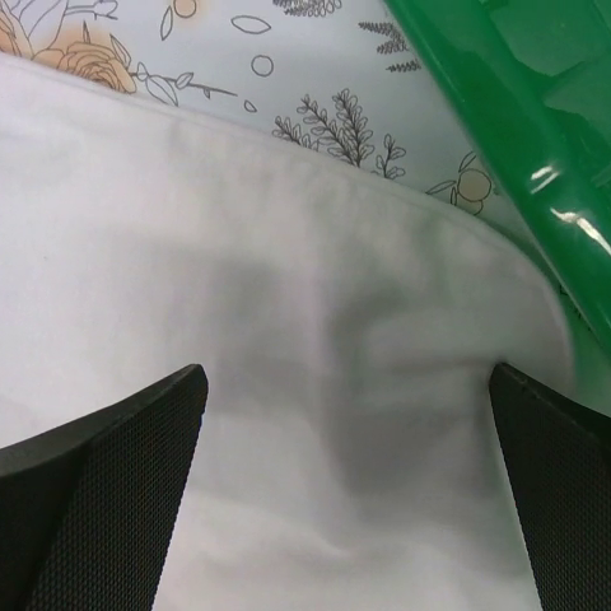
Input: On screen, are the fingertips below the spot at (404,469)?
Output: No.
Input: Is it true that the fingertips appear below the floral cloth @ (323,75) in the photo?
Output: Yes.
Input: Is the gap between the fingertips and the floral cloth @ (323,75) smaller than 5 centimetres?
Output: No.
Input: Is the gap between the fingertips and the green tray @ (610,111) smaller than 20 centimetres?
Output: Yes.
